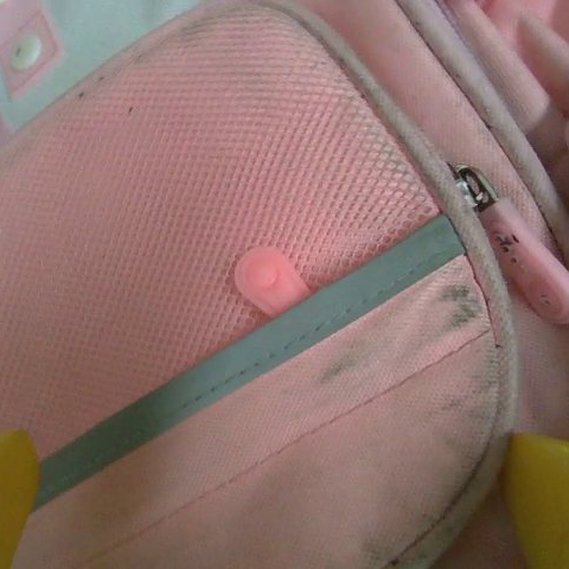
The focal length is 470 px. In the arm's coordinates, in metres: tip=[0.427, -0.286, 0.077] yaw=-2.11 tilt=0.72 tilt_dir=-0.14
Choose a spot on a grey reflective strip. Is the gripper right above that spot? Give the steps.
Grey reflective strip: at (240, 368)
Where the gripper would land: (277, 453)
Error right in the image ≈ -0.007 m
Error up in the image ≈ 0.018 m
Image right, in the arm's axes = (cos(yaw), sin(yaw)) = (cos(-2.11), sin(-2.11)) = (-0.513, -0.858)
Image up, in the arm's axes = (-sin(yaw), cos(yaw)) = (0.858, -0.513)
Move = error right × image right + error up × image up = -0.007 × (-0.513, -0.858) + 0.018 × (0.858, -0.513) = (0.019, -0.003) m
Target = tip + move = (0.427, -0.286) + (0.019, -0.003) = (0.446, -0.289) m
Distance to move = √(0.019² + (-0.003)²) = 0.019 m
Lined up (within 0.02 m)? 0.019 < 0.02, so yes
